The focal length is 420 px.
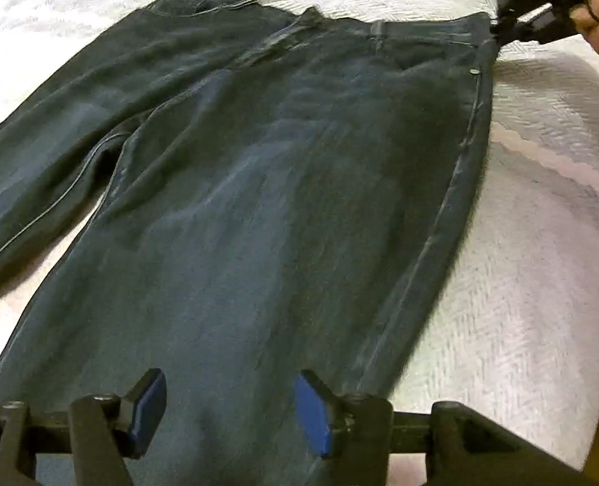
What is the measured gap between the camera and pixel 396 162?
289 mm

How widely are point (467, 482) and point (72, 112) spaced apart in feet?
1.363

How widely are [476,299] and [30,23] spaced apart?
0.735m

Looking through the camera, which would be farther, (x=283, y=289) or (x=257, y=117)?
(x=257, y=117)

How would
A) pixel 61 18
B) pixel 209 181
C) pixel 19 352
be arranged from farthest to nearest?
pixel 61 18, pixel 209 181, pixel 19 352

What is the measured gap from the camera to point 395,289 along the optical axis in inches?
9.64

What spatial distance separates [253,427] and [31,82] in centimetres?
47.9

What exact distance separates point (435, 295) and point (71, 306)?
23.0cm

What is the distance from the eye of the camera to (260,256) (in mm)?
251

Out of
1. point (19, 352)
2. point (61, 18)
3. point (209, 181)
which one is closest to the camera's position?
point (19, 352)

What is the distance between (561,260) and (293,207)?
0.686 feet

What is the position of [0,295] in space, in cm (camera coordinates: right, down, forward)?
(-22.8, 3.5, 26.0)

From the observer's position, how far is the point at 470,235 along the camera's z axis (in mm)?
281

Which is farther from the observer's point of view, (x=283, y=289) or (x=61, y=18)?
(x=61, y=18)

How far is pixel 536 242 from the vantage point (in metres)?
0.283

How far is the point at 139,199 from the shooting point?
280 millimetres

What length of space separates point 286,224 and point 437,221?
0.336ft

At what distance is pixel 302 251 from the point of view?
249 millimetres

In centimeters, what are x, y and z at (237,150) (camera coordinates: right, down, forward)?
(-4.5, -7.0, 30.9)

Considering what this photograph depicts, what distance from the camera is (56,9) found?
535 mm

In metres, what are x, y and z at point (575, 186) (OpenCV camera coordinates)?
(0.247, -0.057, 0.310)

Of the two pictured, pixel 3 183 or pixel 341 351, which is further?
pixel 3 183

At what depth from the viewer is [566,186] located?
1.018 ft
